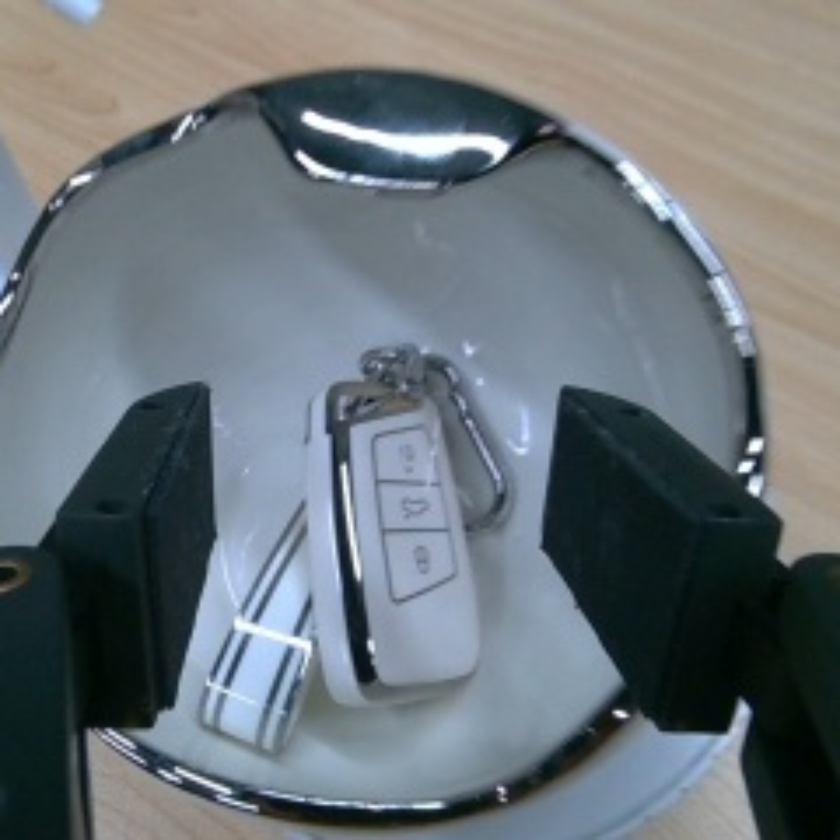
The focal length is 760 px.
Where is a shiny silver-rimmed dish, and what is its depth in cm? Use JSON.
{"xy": [474, 271], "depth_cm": 16.2}
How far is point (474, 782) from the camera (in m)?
0.115
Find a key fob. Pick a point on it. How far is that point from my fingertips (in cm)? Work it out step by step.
Where the fingertips would meet: at (380, 464), depth ≈ 11.2 cm
Key fob: at (386, 533), depth ≈ 15.1 cm
Forward = object depth - fingertip depth = 15.1 - 11.2 = 3.9 cm
Right of the fingertips ≈ 0.4 cm
Down from the fingertips ≈ 1.6 cm
Straight-line distance = √(forward² + right² + down²) = √(3.9² + 0.4² + 1.6²) = 4.2 cm
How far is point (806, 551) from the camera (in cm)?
19.5
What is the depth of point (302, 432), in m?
0.178
